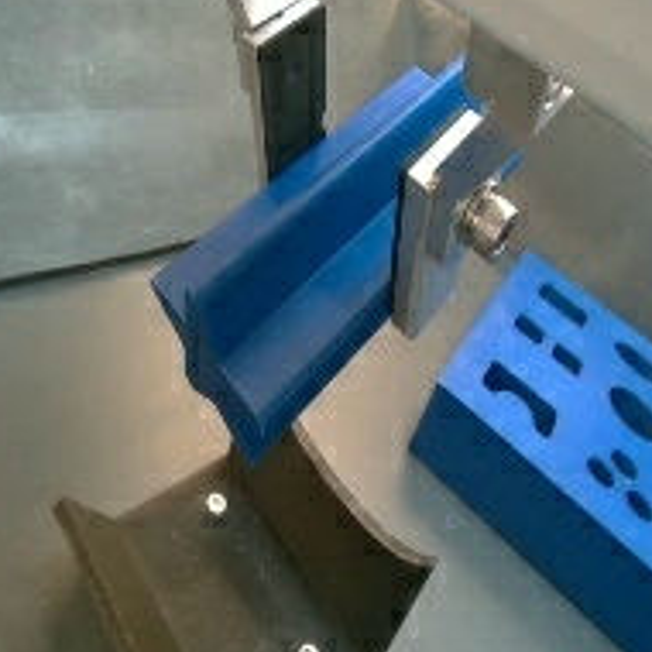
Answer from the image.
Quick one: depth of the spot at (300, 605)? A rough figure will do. Maybe 27 cm.
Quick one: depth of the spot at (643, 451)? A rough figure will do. Maybe 37 cm.
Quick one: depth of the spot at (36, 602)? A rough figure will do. Maybe 23 cm.
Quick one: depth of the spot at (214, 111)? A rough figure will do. Maybe 45 cm.
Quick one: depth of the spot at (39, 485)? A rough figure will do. Maybe 27 cm.
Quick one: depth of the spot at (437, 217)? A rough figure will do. Maybe 11 cm.
